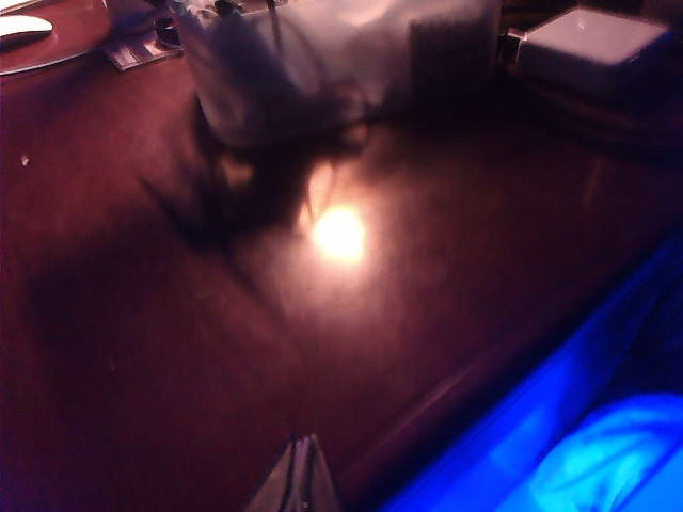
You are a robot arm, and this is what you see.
So how far away from us is the spot at (445,69) in this picture?
A) 342 millimeters
B) 192 millimeters
-> A
I wonder if the spot at (334,201) is further away from the camera than the spot at (531,241).
A) No
B) Yes
-> B
Which is at a greater distance from the camera, the spot at (458,64) or the spot at (542,286)?
A) the spot at (542,286)
B) the spot at (458,64)
-> B
depth of the spot at (221,217)
A) 280 millimeters
B) 532 millimeters
C) 147 millimeters
-> A
Measure the straight-line distance from the spot at (542,286) to the spot at (334,201).
A) 417 millimeters
B) 122 millimeters
C) 226 millimeters
D) 771 millimeters
-> B
I'd like the distance from the camera to the spot at (310,82).
A) 632 millimeters
B) 316 millimeters
C) 158 millimeters
-> B
